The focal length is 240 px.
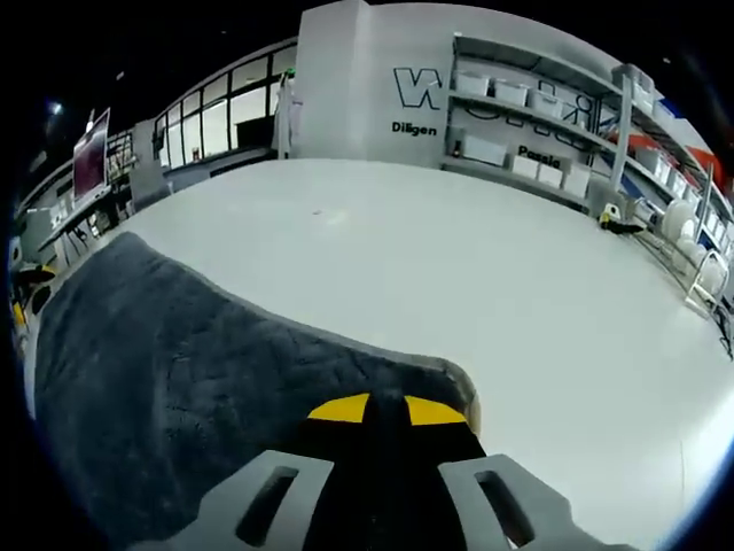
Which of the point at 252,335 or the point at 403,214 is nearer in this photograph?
the point at 252,335

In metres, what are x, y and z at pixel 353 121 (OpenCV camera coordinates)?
(-0.276, -1.729, 2.106)

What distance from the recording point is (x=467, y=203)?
1.468ft

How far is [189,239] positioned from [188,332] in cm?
22.3

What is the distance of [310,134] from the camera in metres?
2.196

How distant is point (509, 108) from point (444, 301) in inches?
82.35

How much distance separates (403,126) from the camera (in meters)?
2.096

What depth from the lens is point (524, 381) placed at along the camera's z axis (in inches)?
5.24

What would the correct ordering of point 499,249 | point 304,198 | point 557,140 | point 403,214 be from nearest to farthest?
point 499,249 < point 403,214 < point 304,198 < point 557,140

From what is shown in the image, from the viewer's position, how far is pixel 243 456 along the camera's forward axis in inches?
3.04

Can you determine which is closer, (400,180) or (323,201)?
(323,201)

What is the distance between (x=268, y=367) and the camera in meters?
0.127

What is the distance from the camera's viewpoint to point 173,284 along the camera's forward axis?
17.9 cm

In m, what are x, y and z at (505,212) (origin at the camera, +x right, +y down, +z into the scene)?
(0.254, -0.149, 0.431)

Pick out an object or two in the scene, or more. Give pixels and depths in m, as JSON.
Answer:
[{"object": "shelves", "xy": [559, 126], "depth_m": 1.262}, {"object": "white table", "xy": [459, 264], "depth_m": 0.248}]

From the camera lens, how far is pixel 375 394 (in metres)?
0.114

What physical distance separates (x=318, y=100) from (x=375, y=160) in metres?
0.960

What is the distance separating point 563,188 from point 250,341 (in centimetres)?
242.2
